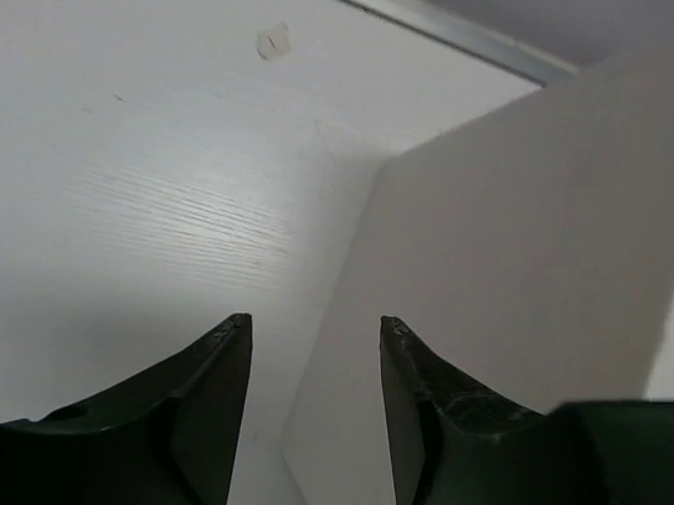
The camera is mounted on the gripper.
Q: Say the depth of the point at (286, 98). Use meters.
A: 0.384 meters
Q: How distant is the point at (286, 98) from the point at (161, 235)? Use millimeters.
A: 142 millimeters
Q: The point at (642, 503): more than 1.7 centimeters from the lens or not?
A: Yep
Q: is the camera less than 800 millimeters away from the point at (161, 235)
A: Yep
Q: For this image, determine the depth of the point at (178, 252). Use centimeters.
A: 35.8 centimeters
